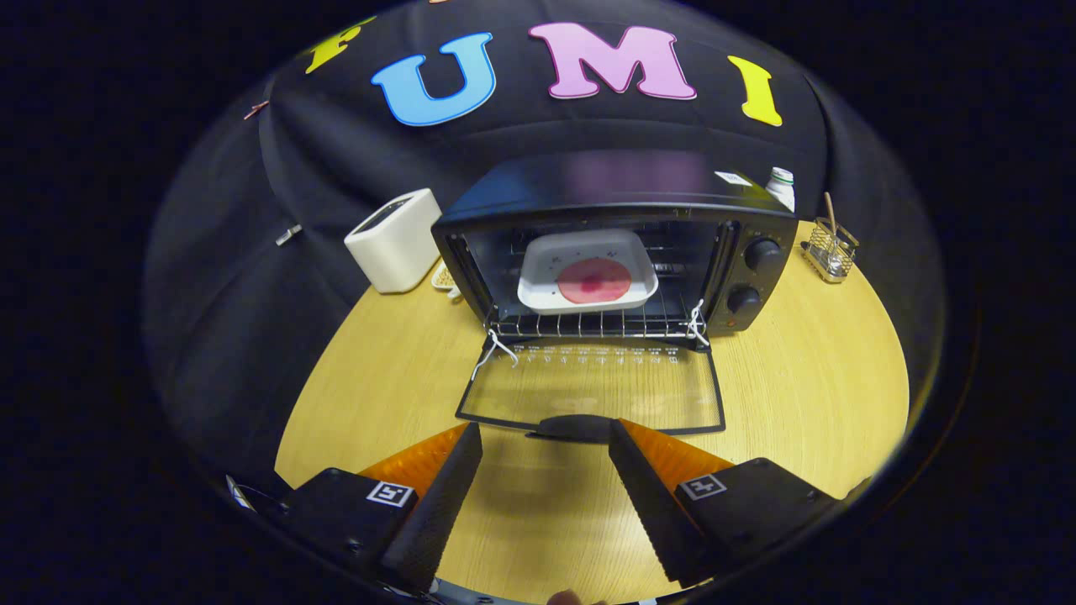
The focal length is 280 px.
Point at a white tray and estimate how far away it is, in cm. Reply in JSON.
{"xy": [555, 250], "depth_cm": 34.5}
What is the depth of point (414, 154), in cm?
53.8
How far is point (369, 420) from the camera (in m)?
0.295
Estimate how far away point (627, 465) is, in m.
0.106
